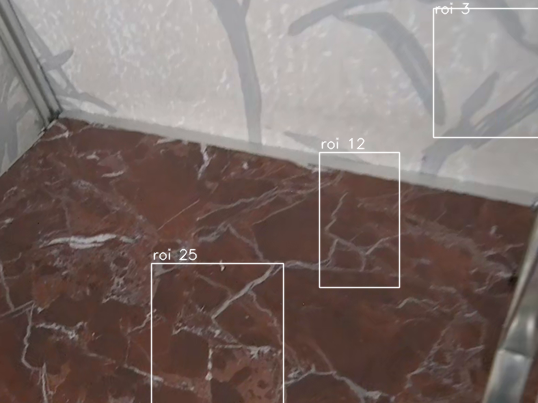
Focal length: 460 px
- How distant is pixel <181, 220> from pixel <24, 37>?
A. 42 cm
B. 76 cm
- A
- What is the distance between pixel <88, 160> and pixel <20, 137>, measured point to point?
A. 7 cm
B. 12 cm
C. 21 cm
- C
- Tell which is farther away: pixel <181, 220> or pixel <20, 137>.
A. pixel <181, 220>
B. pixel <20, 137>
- B
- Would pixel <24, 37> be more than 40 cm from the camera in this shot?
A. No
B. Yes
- B
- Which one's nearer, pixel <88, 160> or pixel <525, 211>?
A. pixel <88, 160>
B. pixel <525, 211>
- B
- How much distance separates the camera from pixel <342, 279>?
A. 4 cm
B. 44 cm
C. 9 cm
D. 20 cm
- B
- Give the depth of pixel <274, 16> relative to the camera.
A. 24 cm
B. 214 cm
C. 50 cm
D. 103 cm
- C
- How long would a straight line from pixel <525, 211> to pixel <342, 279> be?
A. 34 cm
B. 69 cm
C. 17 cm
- C
